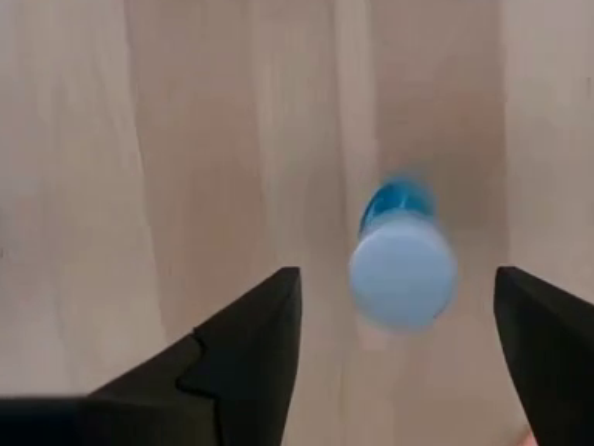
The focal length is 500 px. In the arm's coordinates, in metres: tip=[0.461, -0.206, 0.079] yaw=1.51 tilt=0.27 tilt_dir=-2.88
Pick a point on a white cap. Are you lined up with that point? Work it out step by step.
White cap: pixel (401, 267)
Spot straight below the gripper: (405, 289)
Gap right in the picture ≈ -0.001 m
Gap up in the picture ≈ 0.006 m
Picture right, in the arm's axes = (cos(yaw), sin(yaw)) = (cos(1.51), sin(1.51)) = (0.061, 0.998)
Picture up, in the arm's axes = (-sin(yaw), cos(yaw)) = (-0.998, 0.061)
Move = gap right × picture right + gap up × picture up = -0.001 × (0.061, 0.998) + 0.006 × (-0.998, 0.061) = (-0.006, -0.001) m
New position = tip + move = (0.461, -0.206) + (-0.006, -0.001) = (0.455, -0.207) m
Length of the move = √((-0.006)² + (-0.001)²) = 0.006 m
Lined up (within 0.02 m)? 0.006 < 0.02, so yes
